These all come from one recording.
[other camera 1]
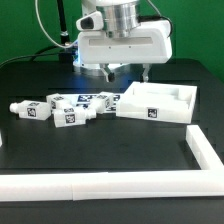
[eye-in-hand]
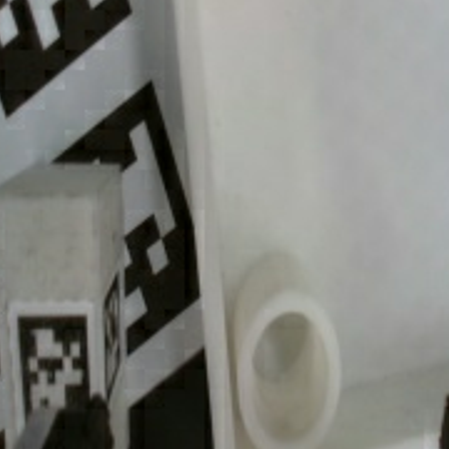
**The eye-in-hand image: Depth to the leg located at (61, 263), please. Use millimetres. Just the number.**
118

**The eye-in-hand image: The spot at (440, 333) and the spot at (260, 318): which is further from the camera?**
spot at (440, 333)

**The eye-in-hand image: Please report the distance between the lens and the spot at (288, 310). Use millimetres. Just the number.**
121

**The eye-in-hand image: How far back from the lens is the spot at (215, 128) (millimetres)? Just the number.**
141

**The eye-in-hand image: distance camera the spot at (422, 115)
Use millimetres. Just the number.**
141

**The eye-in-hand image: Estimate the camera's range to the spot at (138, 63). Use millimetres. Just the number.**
140

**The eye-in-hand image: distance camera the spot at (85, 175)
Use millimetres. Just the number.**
132

